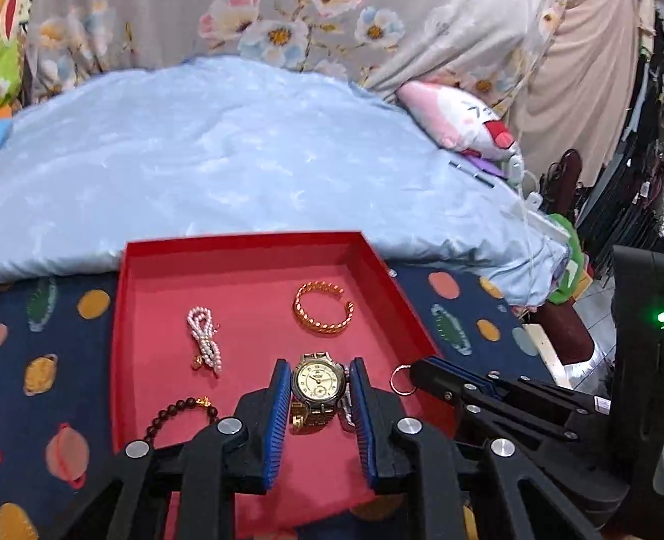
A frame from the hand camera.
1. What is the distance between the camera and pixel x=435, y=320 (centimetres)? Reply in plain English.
About 33.8cm from the camera.
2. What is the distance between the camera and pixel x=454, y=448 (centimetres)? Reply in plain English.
About 6.6cm from the camera.
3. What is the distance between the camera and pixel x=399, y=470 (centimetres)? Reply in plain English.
About 6.2cm from the camera.
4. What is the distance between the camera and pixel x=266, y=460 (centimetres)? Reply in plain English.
About 6.5cm from the camera.
